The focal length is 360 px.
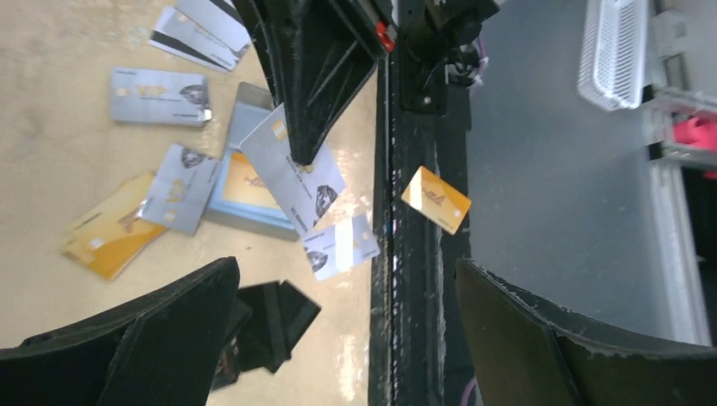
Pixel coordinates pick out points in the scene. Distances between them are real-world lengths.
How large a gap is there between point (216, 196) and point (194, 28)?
203 mm

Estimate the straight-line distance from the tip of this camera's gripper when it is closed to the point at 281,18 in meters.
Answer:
0.13

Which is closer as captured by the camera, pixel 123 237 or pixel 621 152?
pixel 123 237

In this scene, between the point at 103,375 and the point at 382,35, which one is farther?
the point at 382,35

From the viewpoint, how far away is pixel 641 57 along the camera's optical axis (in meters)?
0.62

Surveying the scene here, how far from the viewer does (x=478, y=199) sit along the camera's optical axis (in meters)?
0.51

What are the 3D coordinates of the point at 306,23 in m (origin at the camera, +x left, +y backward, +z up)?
(0.032, -0.197, 0.100)

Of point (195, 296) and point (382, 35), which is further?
point (382, 35)

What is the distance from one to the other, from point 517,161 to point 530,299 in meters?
0.49

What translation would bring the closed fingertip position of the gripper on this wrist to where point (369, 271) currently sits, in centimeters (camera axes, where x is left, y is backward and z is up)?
(-1.4, -29.1, -5.4)

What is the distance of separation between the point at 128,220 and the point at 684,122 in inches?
36.93

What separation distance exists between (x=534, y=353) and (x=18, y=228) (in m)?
0.43

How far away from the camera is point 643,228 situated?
0.61m

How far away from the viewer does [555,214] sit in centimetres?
55.1

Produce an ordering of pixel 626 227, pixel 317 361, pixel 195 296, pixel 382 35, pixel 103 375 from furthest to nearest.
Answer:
pixel 626 227 > pixel 317 361 > pixel 382 35 > pixel 195 296 > pixel 103 375

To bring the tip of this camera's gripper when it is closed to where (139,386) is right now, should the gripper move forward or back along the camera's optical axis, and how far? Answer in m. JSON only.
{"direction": "back", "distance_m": 0.067}

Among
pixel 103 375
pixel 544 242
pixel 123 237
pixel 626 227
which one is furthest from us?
pixel 626 227

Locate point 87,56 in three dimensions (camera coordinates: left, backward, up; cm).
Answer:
(28.9, -37.5, 15.7)

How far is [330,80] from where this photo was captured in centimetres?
22.4

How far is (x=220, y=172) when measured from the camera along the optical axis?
1.296 feet

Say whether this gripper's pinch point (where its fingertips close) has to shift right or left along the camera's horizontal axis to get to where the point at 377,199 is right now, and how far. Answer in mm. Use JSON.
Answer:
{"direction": "right", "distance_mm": 25}

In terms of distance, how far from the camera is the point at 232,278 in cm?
14.0

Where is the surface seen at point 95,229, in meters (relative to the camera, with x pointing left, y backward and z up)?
(0.253, -0.339, -0.022)

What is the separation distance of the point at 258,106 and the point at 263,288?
19.3 centimetres

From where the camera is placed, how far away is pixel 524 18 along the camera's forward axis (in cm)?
61.2

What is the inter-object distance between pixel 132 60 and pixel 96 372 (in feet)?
1.39

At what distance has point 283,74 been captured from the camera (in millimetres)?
203
